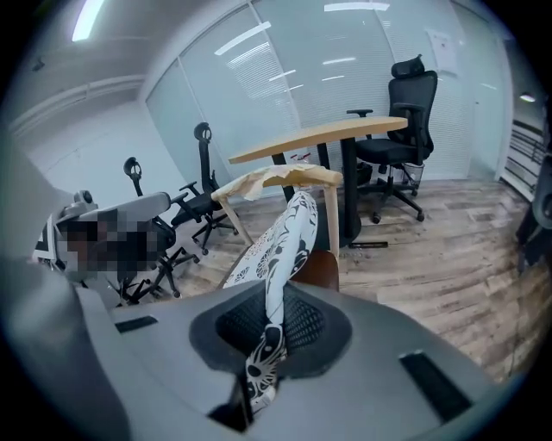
In this image, the depth of the surface at (173, 122) is roughly 1.38 m.
The surface at (351, 203) appears at a camera distance of 0.70 m.
Measured from the camera, the farther of the surface at (165, 284) and the surface at (279, 195) is the surface at (279, 195).
Comparing the surface at (245, 236) and the surface at (258, 202), the more distant object is the surface at (258, 202).
Going straight from the surface at (279, 195) to the surface at (245, 236) covers 1.34 m.
The distance from the camera to the surface at (197, 195) comes out to 1.51 m.
